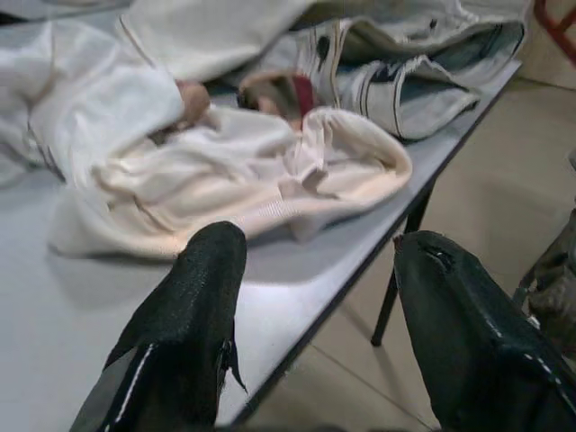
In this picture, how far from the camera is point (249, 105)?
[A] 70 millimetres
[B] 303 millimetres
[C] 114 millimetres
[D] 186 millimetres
B
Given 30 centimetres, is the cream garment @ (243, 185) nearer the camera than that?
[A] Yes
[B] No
A
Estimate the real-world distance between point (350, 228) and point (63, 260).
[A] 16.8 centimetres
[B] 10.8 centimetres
A
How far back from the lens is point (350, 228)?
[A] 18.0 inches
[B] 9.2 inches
B
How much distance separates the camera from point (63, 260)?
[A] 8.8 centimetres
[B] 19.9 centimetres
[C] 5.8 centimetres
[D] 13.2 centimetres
B
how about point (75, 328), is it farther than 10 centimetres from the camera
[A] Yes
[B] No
A
